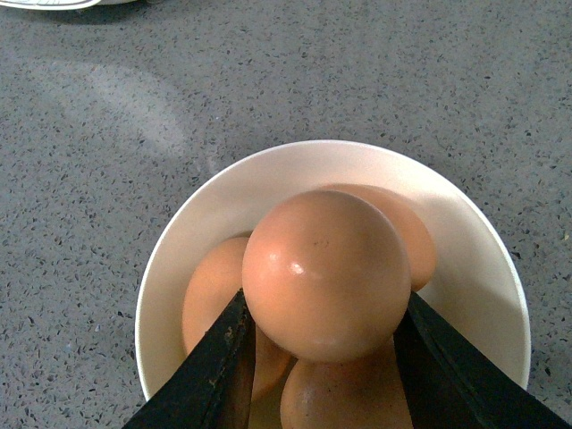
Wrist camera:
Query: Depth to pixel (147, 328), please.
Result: About 11.4 cm from the camera.
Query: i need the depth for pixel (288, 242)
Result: Depth: 7.7 cm.
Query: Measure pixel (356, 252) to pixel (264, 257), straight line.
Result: I get 2.0 cm.
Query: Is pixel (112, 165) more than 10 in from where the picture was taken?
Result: No.
